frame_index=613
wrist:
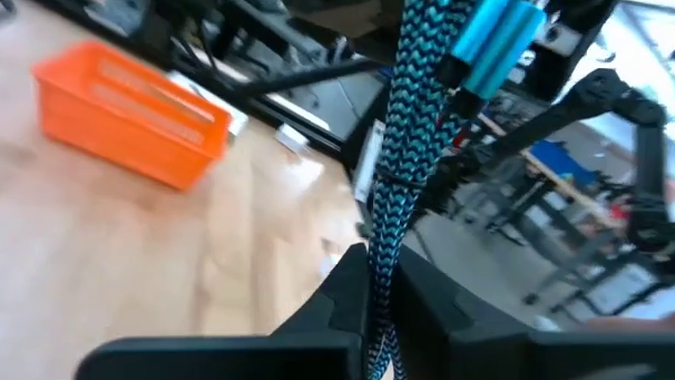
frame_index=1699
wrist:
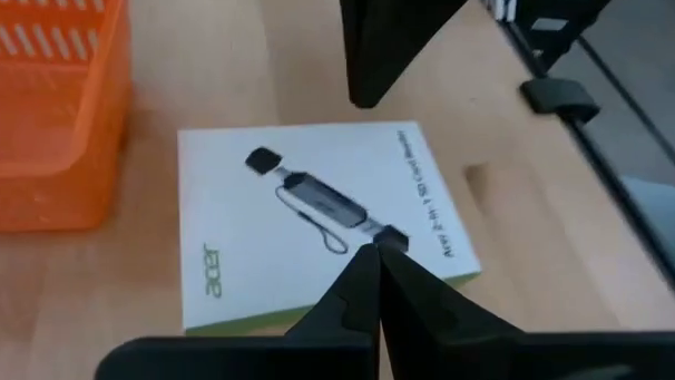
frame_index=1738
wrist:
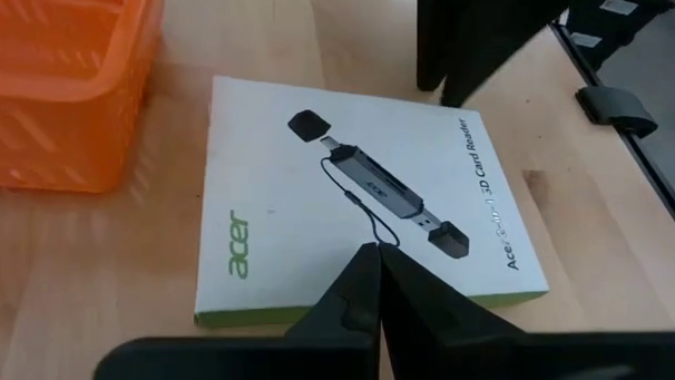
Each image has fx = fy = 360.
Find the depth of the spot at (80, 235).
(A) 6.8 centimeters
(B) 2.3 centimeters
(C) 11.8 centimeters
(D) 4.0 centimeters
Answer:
C
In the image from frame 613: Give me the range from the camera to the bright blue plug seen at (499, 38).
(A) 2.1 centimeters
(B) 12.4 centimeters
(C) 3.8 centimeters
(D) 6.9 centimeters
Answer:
D
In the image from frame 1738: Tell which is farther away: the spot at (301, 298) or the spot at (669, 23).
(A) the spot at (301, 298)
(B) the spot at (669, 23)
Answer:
B
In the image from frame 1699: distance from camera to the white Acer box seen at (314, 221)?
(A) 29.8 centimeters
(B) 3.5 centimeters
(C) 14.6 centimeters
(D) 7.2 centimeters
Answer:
C
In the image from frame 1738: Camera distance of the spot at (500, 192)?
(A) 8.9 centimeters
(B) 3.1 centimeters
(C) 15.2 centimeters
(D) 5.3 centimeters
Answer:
C
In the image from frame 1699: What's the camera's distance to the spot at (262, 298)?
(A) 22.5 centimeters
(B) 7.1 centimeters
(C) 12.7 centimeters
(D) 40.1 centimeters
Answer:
C
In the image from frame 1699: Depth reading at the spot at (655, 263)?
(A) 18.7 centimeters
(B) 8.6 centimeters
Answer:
A
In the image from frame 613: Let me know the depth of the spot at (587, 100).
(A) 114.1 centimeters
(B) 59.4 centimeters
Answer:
B
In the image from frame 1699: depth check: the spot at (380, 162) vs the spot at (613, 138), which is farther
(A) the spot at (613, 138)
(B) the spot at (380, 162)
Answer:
A
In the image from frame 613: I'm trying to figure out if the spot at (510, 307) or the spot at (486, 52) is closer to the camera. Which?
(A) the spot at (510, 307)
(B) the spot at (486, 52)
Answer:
B
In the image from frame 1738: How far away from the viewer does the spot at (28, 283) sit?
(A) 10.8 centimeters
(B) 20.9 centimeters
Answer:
A
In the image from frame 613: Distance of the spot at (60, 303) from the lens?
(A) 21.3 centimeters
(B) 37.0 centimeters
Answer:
A
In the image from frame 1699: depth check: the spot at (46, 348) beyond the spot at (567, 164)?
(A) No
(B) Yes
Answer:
A
